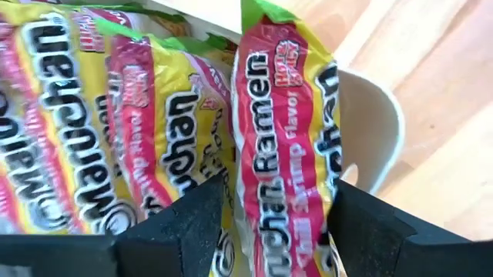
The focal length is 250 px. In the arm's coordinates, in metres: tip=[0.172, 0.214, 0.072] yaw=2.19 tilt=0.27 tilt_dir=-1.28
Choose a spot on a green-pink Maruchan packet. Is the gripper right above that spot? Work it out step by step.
Green-pink Maruchan packet: at (285, 115)
Spot straight below the gripper: (271, 184)
Gap right in the image ≈ 0.008 m
Gap up in the image ≈ 0.034 m
Image right, in the arm's axes = (cos(yaw), sin(yaw)) = (cos(2.19), sin(2.19)) = (-0.580, 0.814)
Image up, in the arm's axes = (-sin(yaw), cos(yaw)) = (-0.814, -0.580)
Move = gap right × image right + gap up × image up = 0.008 × (-0.580, 0.814) + 0.034 × (-0.814, -0.580) = (-0.032, -0.013) m
New position = tip + move = (0.172, 0.214) + (-0.032, -0.013) = (0.140, 0.201) m
Distance to move = √((-0.032)² + (-0.013)²) = 0.035 m
Lined up (within 0.02 m)? 0.035 ≥ 0.02, so no
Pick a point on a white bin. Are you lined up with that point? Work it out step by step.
White bin: at (378, 122)
Spot straight below the gripper: (271, 184)
Gap right in the image ≈ 0.058 m
Gap up in the image ≈ 0.015 m
Image right, in the arm's axes = (cos(yaw), sin(yaw)) = (cos(2.19), sin(2.19)) = (-0.580, 0.814)
Image up, in the arm's axes = (-sin(yaw), cos(yaw)) = (-0.814, -0.580)
Move = gap right × image right + gap up × image up = 0.058 × (-0.580, 0.814) + 0.015 × (-0.814, -0.580) = (-0.046, 0.039) m
New position = tip + move = (0.172, 0.214) + (-0.046, 0.039) = (0.126, 0.253) m
Distance to move = √((-0.046)² + 0.039²) = 0.060 m
Lined up (within 0.02 m)? 0.060 ≥ 0.02, so no
